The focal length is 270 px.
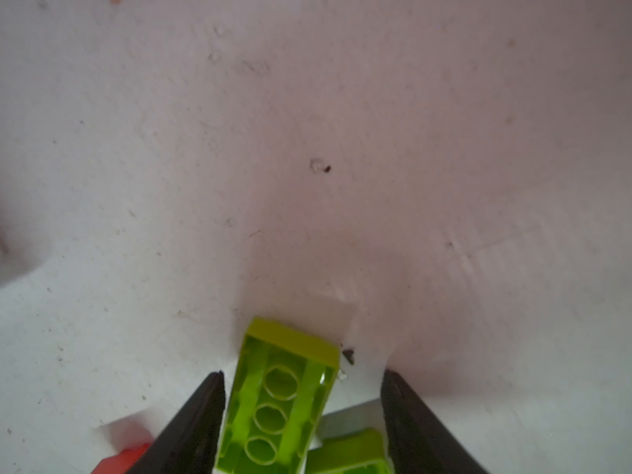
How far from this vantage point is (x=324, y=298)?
0.093 metres

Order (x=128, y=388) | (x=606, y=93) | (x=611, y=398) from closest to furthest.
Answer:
(x=606, y=93) → (x=611, y=398) → (x=128, y=388)

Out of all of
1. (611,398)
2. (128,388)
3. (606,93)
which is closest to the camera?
(606,93)

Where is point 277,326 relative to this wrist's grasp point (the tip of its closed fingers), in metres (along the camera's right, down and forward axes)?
(-0.007, -0.020, 0.000)

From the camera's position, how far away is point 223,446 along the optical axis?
0.330ft

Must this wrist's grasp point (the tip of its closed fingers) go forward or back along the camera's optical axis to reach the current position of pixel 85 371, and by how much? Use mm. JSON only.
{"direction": "forward", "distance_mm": 23}

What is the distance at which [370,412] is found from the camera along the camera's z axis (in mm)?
103

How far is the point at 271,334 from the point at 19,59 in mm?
119

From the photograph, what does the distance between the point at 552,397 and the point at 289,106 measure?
0.396 feet

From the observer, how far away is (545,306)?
3.30 inches

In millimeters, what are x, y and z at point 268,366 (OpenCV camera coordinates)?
(-17, 42, 91)

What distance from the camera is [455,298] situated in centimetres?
8.7

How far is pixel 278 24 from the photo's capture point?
0.071 meters

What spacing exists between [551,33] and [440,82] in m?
0.025

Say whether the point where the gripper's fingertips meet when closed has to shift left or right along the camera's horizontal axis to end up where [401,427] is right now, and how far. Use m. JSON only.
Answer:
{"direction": "right", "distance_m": 0.032}

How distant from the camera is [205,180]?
0.085 metres

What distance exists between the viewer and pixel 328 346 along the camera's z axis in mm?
92

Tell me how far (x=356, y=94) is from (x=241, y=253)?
2.32 inches

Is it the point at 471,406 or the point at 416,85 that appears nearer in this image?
the point at 416,85

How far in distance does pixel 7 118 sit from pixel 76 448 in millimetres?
155

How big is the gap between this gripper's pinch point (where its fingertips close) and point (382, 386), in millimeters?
31

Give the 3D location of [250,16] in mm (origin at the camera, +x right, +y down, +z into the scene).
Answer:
(-18, -56, 71)

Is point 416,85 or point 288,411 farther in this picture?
point 288,411

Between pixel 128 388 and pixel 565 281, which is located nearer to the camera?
pixel 565 281

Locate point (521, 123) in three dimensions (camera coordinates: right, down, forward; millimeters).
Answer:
(53, -27, 71)

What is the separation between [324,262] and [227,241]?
3.4 cm

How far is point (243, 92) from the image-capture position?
0.077 m
